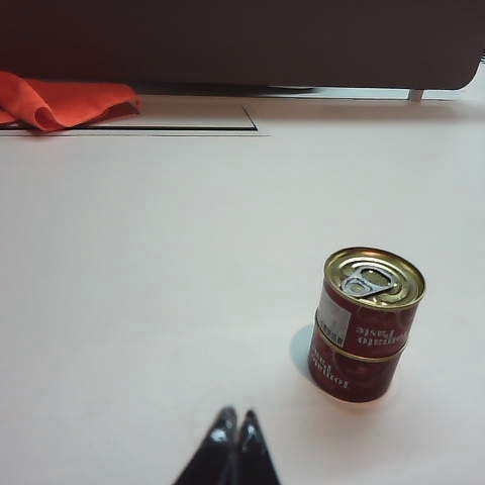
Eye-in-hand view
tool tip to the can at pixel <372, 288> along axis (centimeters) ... 13.5
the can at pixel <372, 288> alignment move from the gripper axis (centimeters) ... right 5.5 / down 5.8
